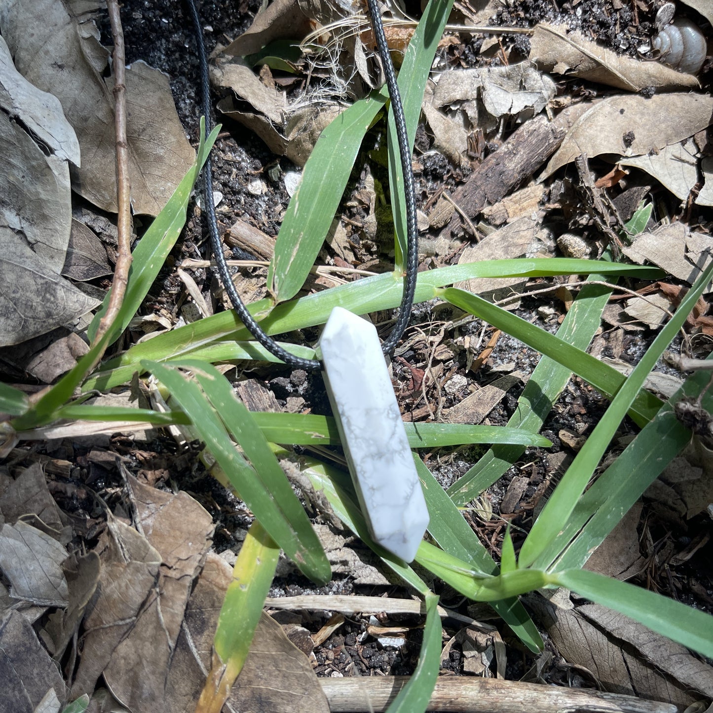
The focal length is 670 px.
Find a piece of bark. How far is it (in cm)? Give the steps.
Location: (501, 171)
Edges: (434, 227), (558, 123)
Apparent size = √((558 − 434)² + (227 − 123)²) = 162 px
True size ≈ 2.8 cm
Distance = focal length × true size / apparent size = 670 × 2.8 / 162 = 11.6 cm
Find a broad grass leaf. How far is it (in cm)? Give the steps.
Location: (339, 296)
Edges: (87, 381), (660, 270)
Apparent size = √((660 − 87)² + (381 − 270)²) = 584 px
True size ≈ 8.9 cm
Distance = focal length × true size / apparent size = 670 × 8.9 / 584 = 10.2 cm
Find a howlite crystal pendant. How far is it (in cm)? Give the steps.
Location: (373, 433)
Edges: (336, 307), (409, 560)
Apparent size = √((409 − 336)² + (560 − 307)²) = 263 px
True size ≈ 3.6 cm
Distance = focal length × true size / apparent size = 670 × 3.6 / 263 = 9.2 cm
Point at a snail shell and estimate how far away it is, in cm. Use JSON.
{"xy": [681, 46], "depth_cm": 11.6}
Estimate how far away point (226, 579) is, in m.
0.09
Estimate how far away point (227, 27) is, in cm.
11.2
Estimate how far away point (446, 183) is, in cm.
11.6
